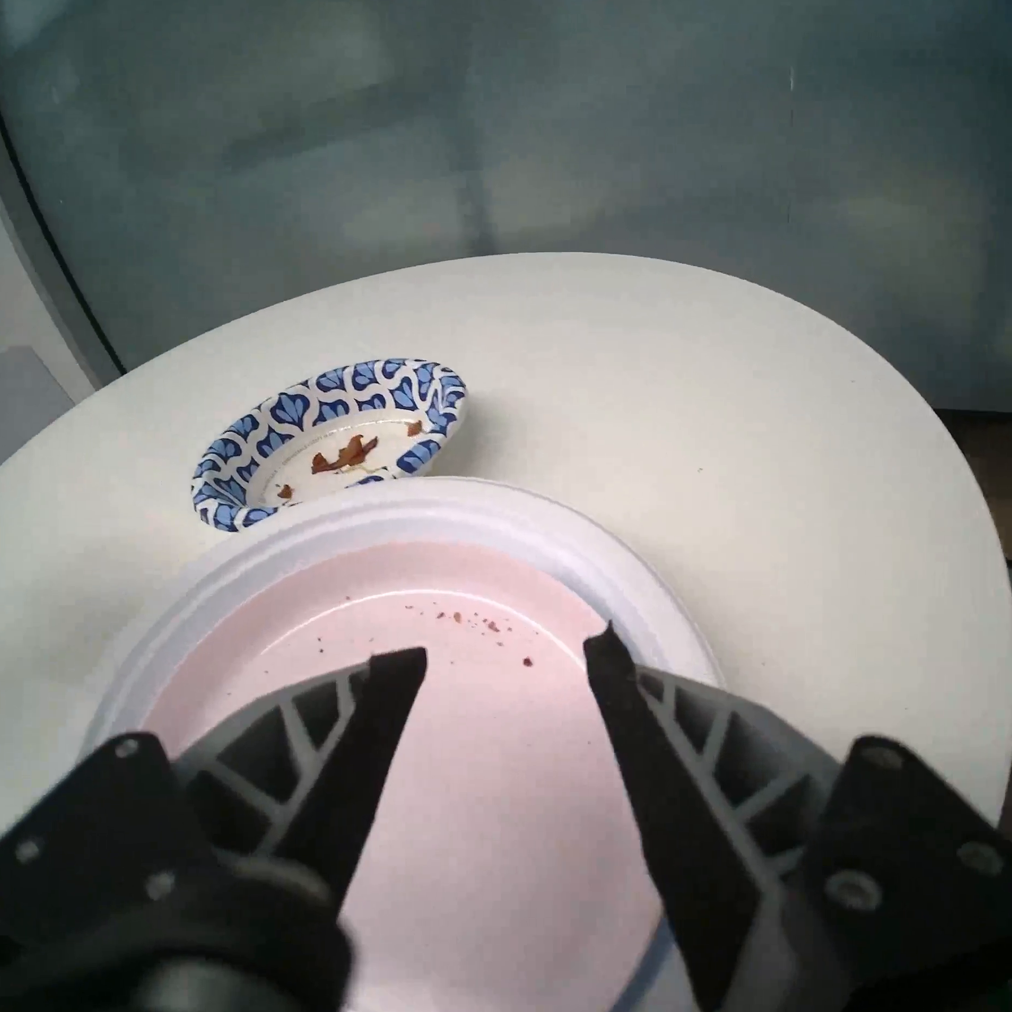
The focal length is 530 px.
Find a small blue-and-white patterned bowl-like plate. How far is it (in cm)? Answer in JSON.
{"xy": [391, 409], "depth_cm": 38.7}
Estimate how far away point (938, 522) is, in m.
0.233
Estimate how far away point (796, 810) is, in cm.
6.6
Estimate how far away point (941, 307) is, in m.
0.639
